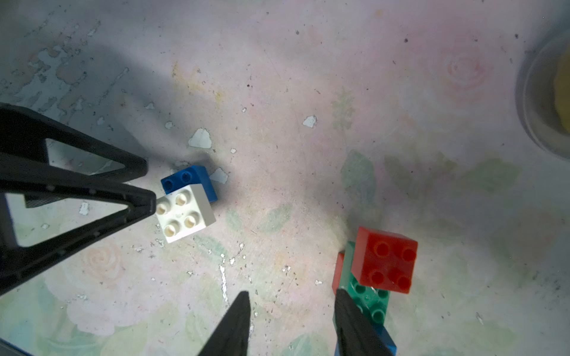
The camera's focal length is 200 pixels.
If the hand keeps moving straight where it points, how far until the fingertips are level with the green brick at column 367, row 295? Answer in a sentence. Along the gripper's pointing direction, the green brick at column 367, row 295 lies ahead of the fingertips by 3.4 centimetres.
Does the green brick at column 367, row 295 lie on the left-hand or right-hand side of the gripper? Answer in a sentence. Measured against the claw, the green brick at column 367, row 295 lies right.
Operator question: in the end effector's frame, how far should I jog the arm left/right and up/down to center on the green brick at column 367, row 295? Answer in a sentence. Aligning the claw with the green brick at column 367, row 295 in the gripper's own frame takes 5.7 centimetres right and 4.5 centimetres down.
